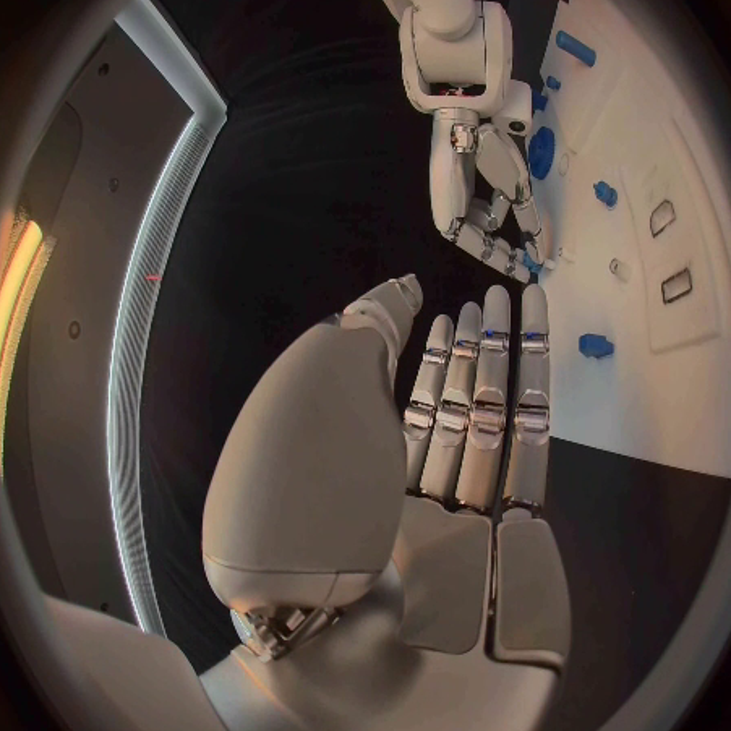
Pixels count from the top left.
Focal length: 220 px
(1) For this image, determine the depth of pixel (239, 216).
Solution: approximately 34.4 inches
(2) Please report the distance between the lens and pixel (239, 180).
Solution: approximately 36.0 inches
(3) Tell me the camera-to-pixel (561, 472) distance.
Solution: approximately 5.7 inches
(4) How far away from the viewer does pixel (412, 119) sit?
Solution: approximately 26.6 inches
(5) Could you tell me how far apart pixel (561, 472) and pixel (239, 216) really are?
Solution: approximately 49.4 inches
